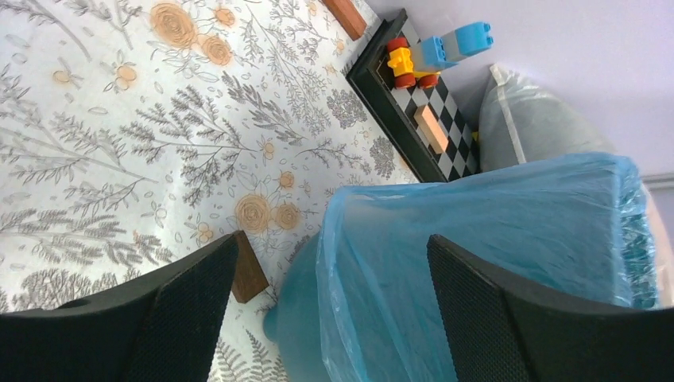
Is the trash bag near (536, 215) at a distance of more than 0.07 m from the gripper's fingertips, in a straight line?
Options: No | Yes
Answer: Yes
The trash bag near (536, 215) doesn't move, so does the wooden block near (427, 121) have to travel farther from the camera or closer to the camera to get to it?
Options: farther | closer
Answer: closer
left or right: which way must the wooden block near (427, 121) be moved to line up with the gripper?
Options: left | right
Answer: left
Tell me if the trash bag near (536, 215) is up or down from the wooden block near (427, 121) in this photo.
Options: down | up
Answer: down
